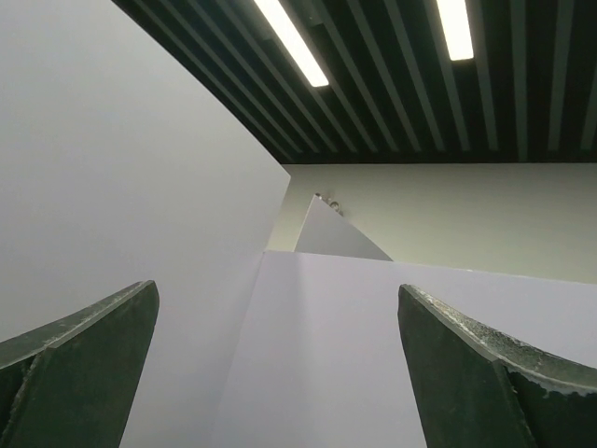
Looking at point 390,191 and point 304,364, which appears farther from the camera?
point 390,191

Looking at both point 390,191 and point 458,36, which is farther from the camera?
point 390,191

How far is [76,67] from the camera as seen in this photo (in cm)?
74.9

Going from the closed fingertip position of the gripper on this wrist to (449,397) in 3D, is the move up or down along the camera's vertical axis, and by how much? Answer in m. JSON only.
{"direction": "down", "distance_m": 0.018}

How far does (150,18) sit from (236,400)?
8.854ft

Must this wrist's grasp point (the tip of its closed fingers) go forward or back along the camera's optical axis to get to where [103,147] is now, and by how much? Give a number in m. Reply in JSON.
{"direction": "forward", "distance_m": 0.661}

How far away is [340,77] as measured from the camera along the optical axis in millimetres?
2841

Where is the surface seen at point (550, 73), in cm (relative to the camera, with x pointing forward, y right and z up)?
(234.5, 147.7, 88.1)

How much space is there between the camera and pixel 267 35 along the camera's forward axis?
8.894 feet

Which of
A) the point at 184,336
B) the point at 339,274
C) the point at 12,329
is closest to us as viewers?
the point at 12,329

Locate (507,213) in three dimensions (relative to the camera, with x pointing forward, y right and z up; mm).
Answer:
(2827, 1473, 75)

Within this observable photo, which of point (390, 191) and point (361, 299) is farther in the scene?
point (390, 191)

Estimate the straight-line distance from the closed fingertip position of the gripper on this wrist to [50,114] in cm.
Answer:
75.9

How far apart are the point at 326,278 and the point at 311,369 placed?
249 mm

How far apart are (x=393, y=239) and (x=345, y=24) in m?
1.588

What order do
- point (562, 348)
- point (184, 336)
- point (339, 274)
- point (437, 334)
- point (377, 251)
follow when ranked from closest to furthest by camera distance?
1. point (437, 334)
2. point (562, 348)
3. point (184, 336)
4. point (339, 274)
5. point (377, 251)

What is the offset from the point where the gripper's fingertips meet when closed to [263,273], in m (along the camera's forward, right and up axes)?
(1.126, -0.103, -0.133)

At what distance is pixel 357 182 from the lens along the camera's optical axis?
11.662ft

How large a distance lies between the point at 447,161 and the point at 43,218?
3.019 meters

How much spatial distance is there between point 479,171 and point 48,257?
9.778 feet

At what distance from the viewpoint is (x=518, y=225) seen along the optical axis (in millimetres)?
2764

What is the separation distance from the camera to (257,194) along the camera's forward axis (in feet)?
3.970

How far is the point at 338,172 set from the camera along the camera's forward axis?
3698 millimetres

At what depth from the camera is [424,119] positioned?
3025 millimetres

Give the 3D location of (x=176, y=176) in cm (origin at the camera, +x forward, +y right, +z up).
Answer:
(96.5, -29.3, 11.3)

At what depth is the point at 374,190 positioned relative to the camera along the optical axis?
11.284ft

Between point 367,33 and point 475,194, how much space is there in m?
1.405
